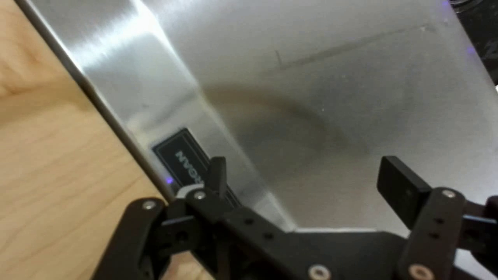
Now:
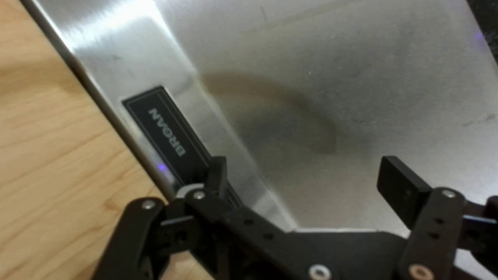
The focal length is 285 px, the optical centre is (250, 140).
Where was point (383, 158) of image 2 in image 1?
on the gripper
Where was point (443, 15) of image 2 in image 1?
[449, 56]
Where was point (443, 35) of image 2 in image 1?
[449, 74]
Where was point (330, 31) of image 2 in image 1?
[342, 72]
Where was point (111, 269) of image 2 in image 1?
on the gripper
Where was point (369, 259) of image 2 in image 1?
on the gripper
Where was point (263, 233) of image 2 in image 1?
on the gripper
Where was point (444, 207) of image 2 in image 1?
on the gripper
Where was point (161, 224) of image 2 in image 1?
on the gripper
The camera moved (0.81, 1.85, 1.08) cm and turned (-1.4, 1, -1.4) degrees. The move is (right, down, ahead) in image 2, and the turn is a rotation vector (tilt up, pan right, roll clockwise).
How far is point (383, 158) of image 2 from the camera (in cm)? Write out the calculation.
In image 1: it moves with the camera, so can't triangulate
Estimated depth ≈ 15.7 cm
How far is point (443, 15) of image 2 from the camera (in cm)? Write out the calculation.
In image 1: (449, 56)
Lens distortion: small
Corrected for the turn = (449, 56) rotated by (1.4, -1, 1.4) degrees = (445, 54)
Shift in y = 54 - 15 = 39 px
Pixels from centre = 54 - 140 = -86 px
Depth = (focal length × move down - pixels from centre × move ahead) / shift = (285 × 1.85 - (-86) × 1.08) / 39 = (527.25 - (-92.88)) / 39 = 620.13 / 39 = 15.9 cm
